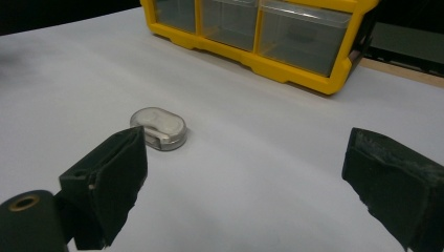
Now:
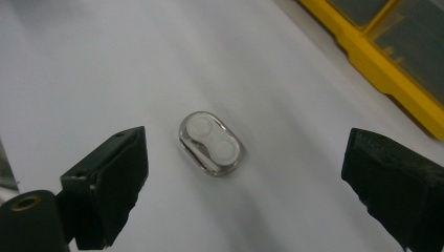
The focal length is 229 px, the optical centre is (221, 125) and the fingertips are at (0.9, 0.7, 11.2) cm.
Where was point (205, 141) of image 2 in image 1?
[153, 124]
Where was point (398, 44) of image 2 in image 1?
[279, 54]
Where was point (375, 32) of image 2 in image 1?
[260, 50]
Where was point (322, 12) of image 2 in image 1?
[224, 50]
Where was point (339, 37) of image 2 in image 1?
[241, 60]
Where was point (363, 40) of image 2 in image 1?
[257, 56]
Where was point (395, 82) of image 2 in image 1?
[289, 71]
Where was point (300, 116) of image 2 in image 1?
[229, 104]
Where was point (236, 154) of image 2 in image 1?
[181, 126]
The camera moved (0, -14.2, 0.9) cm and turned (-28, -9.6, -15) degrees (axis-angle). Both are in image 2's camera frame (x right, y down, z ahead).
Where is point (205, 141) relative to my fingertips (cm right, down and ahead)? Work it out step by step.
Match in image 1: (153, 124)
Lens distortion: small
Corrected for the turn = (153, 124) rotated by (28, 9.6, 15) degrees = (205, -10)
Shift in y = -10 - 141 = -151 px
Pixels from centre = -10 - 125 = -135 px
Depth = (focal length × move down - pixels from centre × move ahead) / shift = (229 × (-14.2) - (-135) × 0.9) / (-151) = (-3251.8 - (-121.5)) / (-151) = -3130.3 / (-151) = 20.7 cm
Right of the camera = (x - centre x) × depth / focal length = (205 - 221) × 20.7 / 229 = -1.4 cm
Down from the camera = (y - centre y) × depth / focal length = (141 - 125) × 20.7 / 229 = 1.4 cm
Offset = (right, down, depth) - fingertips = (-1.4, 1.4, 20.7) - (0.9, 0.7, 11.2) = (-2.3, 0.7, 9.5) cm
Between the fingers? no
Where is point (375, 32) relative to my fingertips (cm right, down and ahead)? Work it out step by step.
Match in image 1: (260, 50)
Lens distortion: small
Corrected for the turn = (260, 50) rotated by (28, 9.6, 15) degrees = (369, -96)
Shift in y = -96 - 32 = -128 px
Pixels from centre = -96 - 125 = -221 px
Depth = (focal length × move down - pixels from centre × move ahead) / shift = (229 × (-14.2) - (-221) × 0.9) / (-128) = (-3251.8 - (-198.9)) / (-128) = -3052.9 / (-128) = 23.9 cm
Right of the camera ≈ 16.3 cm
Down from the camera ≈ -9.9 cm
Offset = (right, down, depth) - fingertips = (16.3, -9.9, 23.9) - (0.9, 0.7, 11.2) = (15.4, -10.6, 12.7) cm
Between the fingers? no
